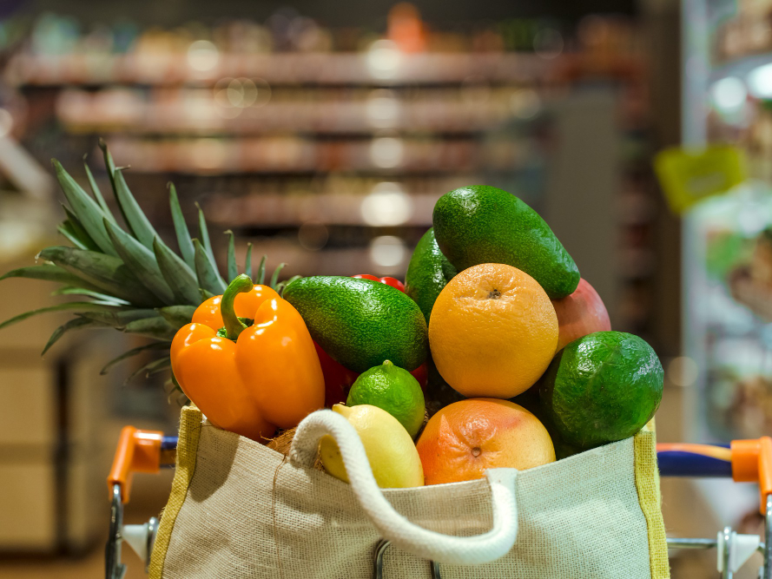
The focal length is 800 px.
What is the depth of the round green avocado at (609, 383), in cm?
70.1
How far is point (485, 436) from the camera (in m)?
0.68
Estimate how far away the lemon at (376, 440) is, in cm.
63.5
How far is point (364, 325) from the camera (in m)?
0.76
